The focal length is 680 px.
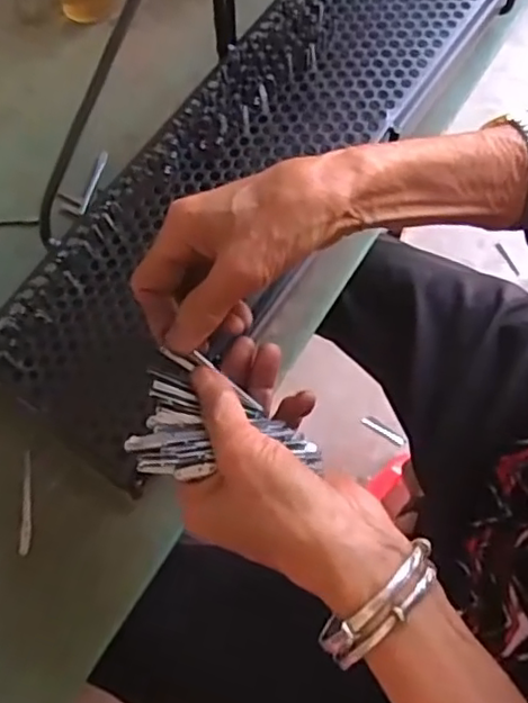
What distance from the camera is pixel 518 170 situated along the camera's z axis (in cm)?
36.8

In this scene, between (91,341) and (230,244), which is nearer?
(230,244)

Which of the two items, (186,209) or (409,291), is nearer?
(186,209)

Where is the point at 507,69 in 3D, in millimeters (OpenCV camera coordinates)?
(479, -558, 1326)

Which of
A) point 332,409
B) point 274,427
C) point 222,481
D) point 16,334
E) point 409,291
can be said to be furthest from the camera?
point 332,409

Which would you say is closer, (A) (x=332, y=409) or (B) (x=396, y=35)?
(B) (x=396, y=35)

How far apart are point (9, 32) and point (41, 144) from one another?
0.143 metres

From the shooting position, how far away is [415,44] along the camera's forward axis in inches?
19.54

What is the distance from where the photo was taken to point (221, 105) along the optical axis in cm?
47.3

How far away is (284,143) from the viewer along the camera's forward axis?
466 mm

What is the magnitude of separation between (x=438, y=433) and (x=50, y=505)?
31.0 cm

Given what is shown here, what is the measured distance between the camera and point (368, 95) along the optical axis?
18.87 inches

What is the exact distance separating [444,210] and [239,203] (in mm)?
115

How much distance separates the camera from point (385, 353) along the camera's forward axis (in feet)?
1.913

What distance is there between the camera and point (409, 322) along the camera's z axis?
0.572 meters

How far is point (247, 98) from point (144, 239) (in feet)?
0.423

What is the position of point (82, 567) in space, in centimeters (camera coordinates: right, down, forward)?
(-11.7, 13.8, 44.6)

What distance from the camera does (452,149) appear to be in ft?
1.163

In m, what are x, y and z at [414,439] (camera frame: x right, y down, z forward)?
(0.124, 0.071, 0.583)

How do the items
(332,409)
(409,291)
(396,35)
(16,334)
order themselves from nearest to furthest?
(16,334)
(396,35)
(409,291)
(332,409)

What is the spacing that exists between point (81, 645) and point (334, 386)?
70.7 centimetres

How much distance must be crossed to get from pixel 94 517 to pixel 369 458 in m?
0.680

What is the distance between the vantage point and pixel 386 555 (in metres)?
0.305
